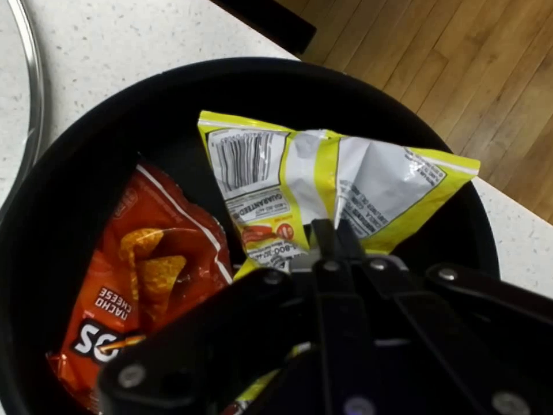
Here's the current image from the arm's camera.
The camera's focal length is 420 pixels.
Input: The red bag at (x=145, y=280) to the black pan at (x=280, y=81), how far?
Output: around 12.9 centimetres
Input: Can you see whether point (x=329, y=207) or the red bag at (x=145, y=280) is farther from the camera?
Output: the red bag at (x=145, y=280)
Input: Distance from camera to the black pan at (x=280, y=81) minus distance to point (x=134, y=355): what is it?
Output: around 13.1 centimetres
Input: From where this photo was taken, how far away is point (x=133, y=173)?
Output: around 24.3 centimetres
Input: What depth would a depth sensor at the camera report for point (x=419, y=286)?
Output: around 11.9 centimetres
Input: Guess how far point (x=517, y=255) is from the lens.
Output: around 31.4 centimetres
